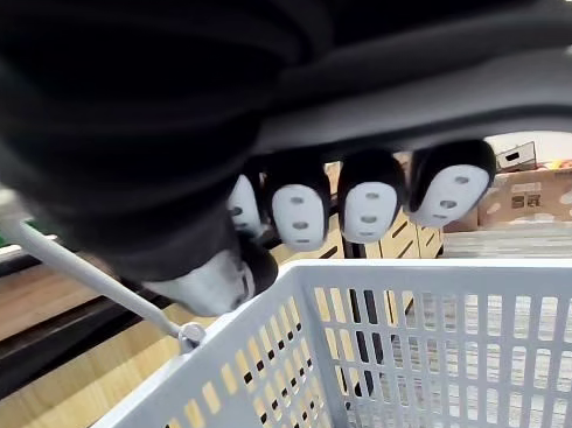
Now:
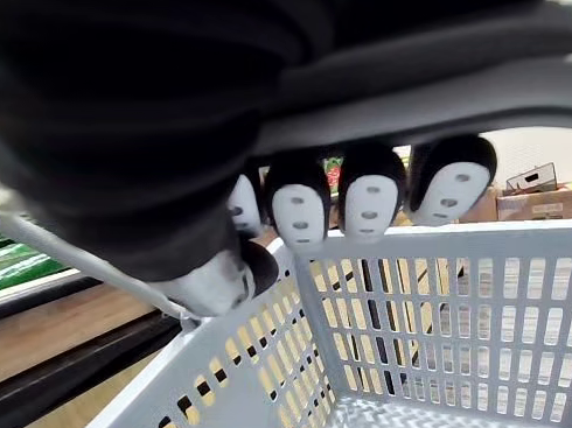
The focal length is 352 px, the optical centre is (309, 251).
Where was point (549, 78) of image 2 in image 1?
on the gripper
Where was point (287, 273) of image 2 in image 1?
hidden
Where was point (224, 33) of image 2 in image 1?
on the gripper
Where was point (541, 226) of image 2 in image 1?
moved
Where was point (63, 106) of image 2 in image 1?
on the gripper
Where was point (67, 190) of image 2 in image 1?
on the gripper
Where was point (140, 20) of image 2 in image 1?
on the gripper
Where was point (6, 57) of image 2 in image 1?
on the gripper
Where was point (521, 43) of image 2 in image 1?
on the gripper
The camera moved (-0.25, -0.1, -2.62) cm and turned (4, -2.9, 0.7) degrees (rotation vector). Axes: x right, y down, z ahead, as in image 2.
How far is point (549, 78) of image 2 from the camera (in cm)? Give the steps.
Same point in image 1: it moves with the camera, so can't triangulate
Estimated depth ≈ 6.0 cm
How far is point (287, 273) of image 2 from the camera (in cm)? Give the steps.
Same point in image 1: hidden, so can't triangulate
Estimated depth ≈ 30.5 cm
